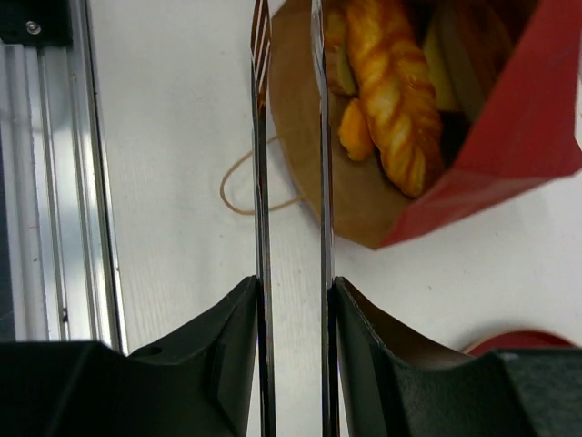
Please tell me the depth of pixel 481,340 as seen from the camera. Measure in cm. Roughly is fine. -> I'd say 44 cm.
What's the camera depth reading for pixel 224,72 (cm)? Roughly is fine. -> About 44 cm.
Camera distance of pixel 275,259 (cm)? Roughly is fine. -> Roughly 42 cm from the viewpoint.
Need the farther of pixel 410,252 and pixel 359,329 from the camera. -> Pixel 410,252 is further.
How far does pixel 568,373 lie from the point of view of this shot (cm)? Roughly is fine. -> 3 cm from the camera.
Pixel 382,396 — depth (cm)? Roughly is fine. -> It's 7 cm away.
